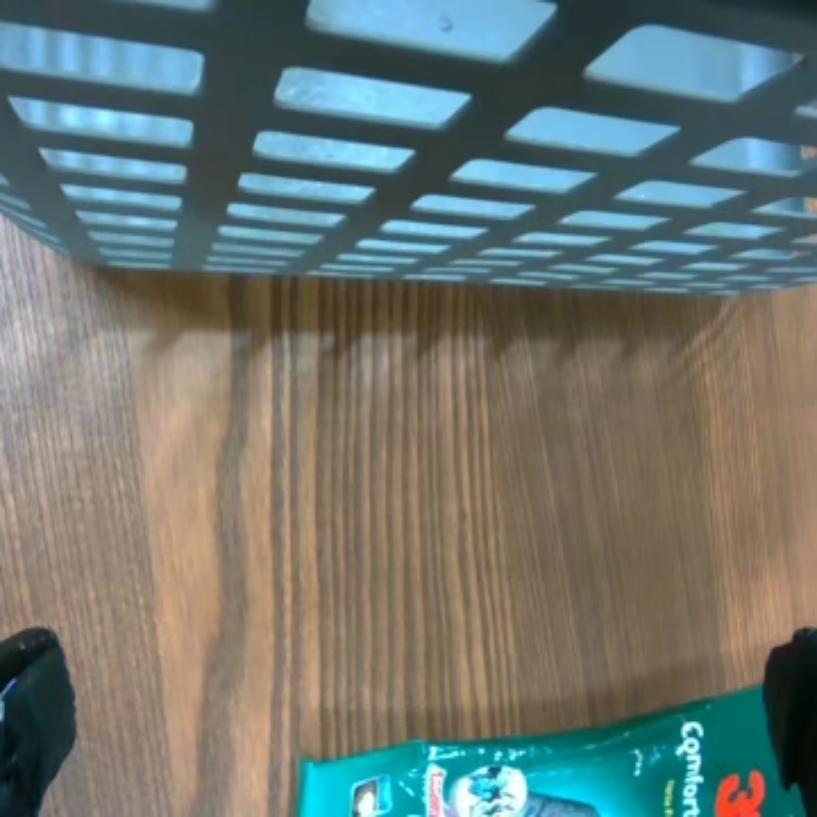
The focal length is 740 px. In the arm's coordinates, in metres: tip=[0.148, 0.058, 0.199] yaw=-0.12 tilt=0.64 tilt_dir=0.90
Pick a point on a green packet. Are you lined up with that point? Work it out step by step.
Green packet: at (681, 761)
Going straight down, the gripper lands at: (230, 532)
Offset right in the image ≈ 0.207 m
Offset up in the image ≈ -0.110 m
Image right, in the arm's axes = (cos(yaw), sin(yaw)) = (cos(-0.12), sin(-0.12)) = (0.993, -0.120)
Image up, in the arm's axes = (-sin(yaw), cos(yaw)) = (0.120, 0.993)
Move = offset right * image right + offset up * image up = 0.207 * (0.993, -0.120) + (-0.110) * (0.120, 0.993) = (0.192, -0.134) m
Target = tip + move = (0.148, 0.058) + (0.192, -0.134) = (0.340, -0.076) m
Distance to move = sqrt(0.192^2 + (-0.134)^2) = 0.234 m
Lined up (within 0.02 m)? 0.234 >= 0.02, so no
